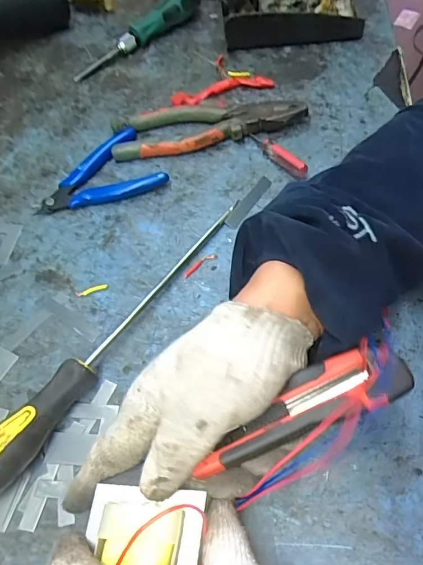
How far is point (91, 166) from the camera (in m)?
0.390
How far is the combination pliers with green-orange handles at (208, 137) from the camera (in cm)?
42.3
